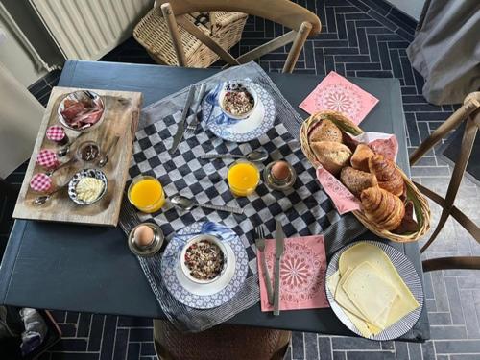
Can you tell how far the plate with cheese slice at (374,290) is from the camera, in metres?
1.417 metres
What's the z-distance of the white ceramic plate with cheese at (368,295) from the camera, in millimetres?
1411 millimetres
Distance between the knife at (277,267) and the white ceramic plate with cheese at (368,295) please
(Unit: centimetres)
21.0 centimetres
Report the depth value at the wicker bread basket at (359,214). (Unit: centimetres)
140.3 centimetres
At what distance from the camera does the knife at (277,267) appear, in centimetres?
141.7 centimetres
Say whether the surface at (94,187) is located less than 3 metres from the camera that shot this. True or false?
True
